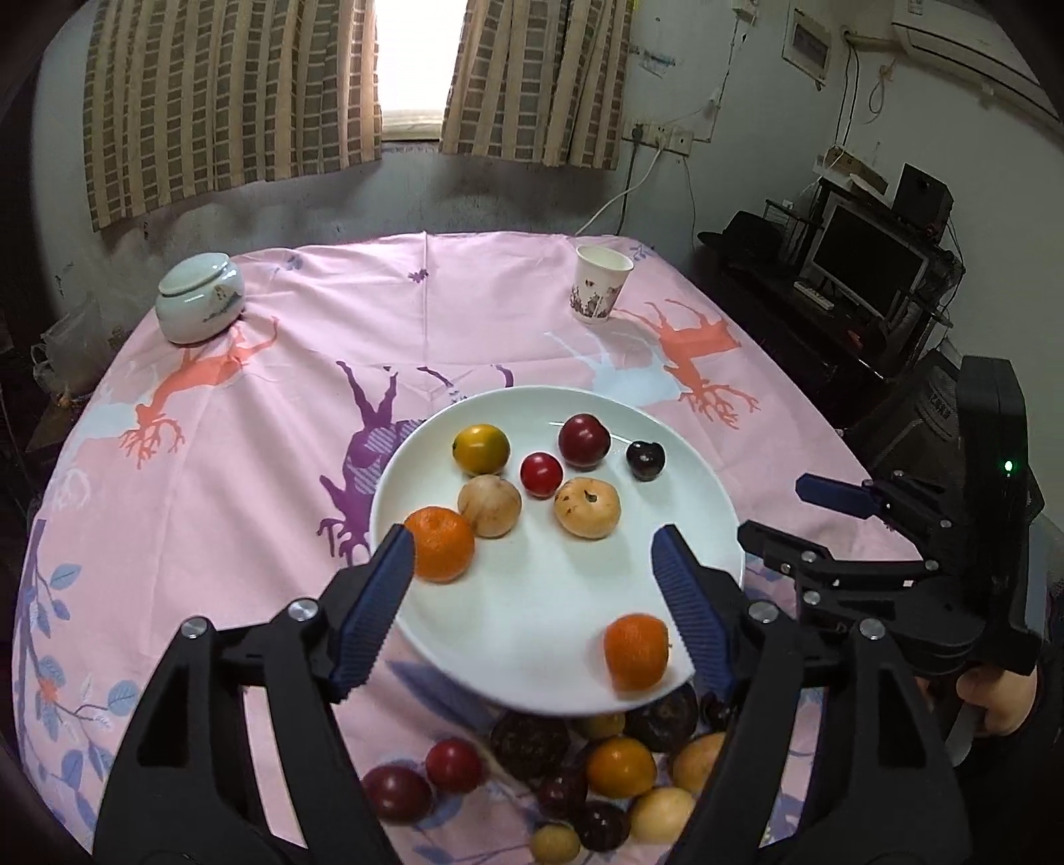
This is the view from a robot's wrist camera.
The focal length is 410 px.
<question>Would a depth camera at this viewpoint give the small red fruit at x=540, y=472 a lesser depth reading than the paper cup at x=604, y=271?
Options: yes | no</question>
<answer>yes</answer>
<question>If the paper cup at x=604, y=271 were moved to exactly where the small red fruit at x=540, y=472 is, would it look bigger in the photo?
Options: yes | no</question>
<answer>yes</answer>
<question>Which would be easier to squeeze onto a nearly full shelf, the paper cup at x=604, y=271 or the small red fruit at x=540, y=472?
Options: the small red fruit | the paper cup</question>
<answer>the small red fruit</answer>
